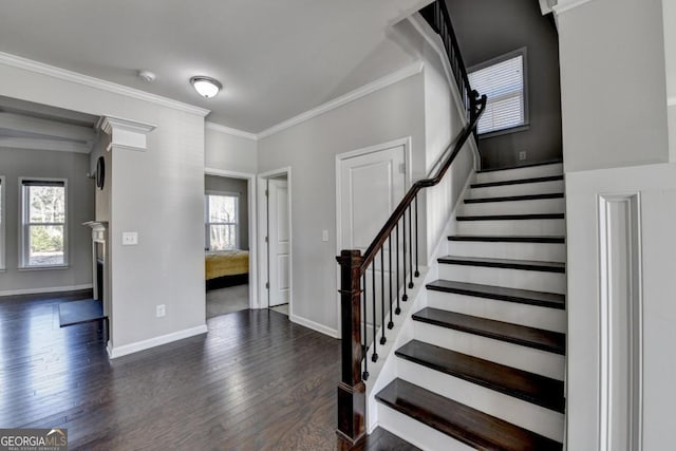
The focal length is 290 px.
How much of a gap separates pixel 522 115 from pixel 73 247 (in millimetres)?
8130

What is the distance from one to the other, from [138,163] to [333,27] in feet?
7.81

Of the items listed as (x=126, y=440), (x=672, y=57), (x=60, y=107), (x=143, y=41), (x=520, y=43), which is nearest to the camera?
(x=672, y=57)

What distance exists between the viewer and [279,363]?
2.68m

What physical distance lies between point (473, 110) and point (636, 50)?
2.92 m

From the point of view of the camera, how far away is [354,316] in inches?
68.2

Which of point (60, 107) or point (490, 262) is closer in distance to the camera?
point (490, 262)

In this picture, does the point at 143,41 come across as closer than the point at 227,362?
Yes

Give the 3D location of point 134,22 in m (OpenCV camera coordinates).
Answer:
(-1.42, -1.42, 2.03)

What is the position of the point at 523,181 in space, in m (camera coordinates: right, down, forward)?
(1.82, -0.43, 2.85)

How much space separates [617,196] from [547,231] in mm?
1477

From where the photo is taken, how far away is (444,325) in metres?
1.93

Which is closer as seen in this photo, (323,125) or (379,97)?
(379,97)

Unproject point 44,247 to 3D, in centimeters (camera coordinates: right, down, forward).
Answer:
(-556, 42, 552)

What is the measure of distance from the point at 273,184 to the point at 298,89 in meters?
1.73

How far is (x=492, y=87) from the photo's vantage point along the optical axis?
4.36 meters

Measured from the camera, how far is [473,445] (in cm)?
143

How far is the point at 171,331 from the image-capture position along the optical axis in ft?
10.6

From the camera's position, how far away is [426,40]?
2.45 m

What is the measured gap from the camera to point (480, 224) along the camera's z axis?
2699 mm

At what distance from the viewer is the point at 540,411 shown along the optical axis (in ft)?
4.71

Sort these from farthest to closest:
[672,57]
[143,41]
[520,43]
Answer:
[520,43]
[143,41]
[672,57]

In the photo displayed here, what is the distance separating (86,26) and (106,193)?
1707 mm
